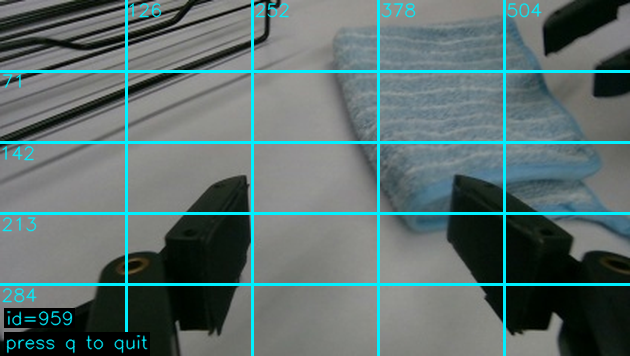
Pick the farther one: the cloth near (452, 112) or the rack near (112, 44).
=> The rack, by depth.
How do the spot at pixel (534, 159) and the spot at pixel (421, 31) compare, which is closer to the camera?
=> The spot at pixel (534, 159) is in front.
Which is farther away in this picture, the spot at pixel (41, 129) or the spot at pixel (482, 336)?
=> It would be the spot at pixel (41, 129).
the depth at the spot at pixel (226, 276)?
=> Approximately 8.0 centimetres.
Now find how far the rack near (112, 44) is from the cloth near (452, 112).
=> Straight line: 24.1 centimetres.
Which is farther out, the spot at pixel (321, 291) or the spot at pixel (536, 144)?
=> It would be the spot at pixel (536, 144).
